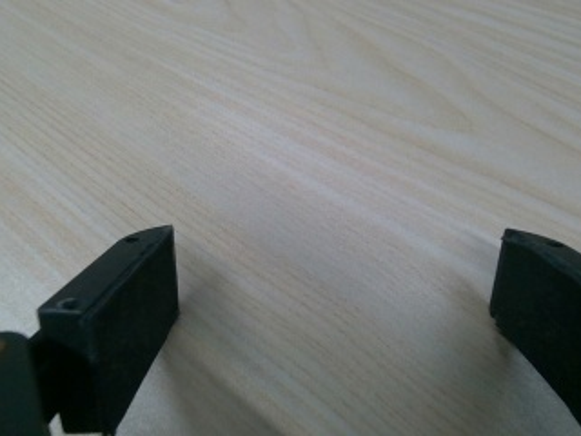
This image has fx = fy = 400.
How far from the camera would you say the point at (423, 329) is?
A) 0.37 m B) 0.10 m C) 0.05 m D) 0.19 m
B

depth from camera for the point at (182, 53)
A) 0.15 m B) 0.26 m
A

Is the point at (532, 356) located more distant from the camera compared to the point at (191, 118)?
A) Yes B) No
B

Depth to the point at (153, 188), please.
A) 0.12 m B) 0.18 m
A

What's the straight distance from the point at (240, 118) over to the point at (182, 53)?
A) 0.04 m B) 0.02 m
A

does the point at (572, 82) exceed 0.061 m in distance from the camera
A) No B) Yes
B

